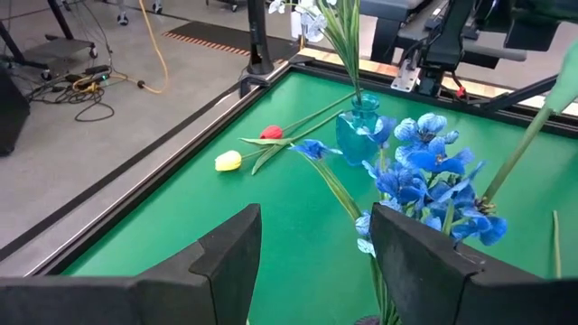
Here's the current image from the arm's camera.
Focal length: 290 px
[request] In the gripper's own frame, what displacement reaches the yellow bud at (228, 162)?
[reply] 0.125 m to the left / 0.116 m down / 0.393 m forward.
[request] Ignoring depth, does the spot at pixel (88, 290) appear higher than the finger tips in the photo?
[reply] No.
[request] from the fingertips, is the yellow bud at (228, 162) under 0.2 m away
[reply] No.
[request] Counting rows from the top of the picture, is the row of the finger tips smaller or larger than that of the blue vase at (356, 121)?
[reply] Larger.
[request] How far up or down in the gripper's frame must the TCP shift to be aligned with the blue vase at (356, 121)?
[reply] 0.042 m down.
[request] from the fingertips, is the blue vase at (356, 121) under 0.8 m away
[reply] Yes.
